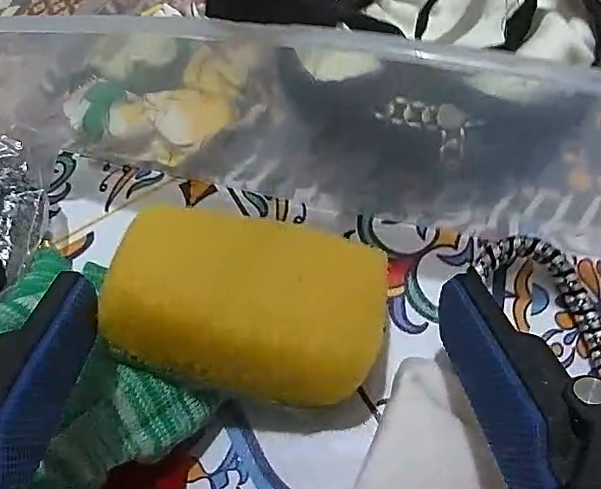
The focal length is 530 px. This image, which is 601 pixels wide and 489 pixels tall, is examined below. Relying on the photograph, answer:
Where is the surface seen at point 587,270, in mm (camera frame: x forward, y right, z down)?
(151, 89, 11)

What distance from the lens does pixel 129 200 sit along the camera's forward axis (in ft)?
0.622

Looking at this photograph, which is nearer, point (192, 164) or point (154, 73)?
point (154, 73)

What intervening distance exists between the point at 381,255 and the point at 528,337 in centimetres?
4.8

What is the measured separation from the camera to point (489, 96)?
0.343ft

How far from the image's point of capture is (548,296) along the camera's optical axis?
5.81 inches

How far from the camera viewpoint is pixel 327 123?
132mm

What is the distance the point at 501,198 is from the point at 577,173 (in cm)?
2.4

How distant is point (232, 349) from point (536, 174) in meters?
0.083

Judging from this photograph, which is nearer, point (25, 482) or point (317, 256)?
point (25, 482)

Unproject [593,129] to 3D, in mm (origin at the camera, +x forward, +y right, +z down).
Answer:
(102, 64, -22)

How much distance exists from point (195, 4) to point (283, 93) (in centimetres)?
15.4

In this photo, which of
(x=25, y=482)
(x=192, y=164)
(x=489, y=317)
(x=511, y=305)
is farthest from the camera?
(x=192, y=164)

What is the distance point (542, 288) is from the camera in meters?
0.149

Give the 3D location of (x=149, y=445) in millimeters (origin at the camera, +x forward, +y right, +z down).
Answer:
(122, -36, 51)

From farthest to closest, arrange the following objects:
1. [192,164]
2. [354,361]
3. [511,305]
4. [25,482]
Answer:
[192,164], [511,305], [354,361], [25,482]

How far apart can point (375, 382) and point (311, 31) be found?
0.303ft

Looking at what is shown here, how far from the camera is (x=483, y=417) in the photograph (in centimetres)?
9.2

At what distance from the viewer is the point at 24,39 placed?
0.137 meters

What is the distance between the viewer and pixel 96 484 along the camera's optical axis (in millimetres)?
118

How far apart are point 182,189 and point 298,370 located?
9.6 centimetres

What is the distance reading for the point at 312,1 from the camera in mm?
111
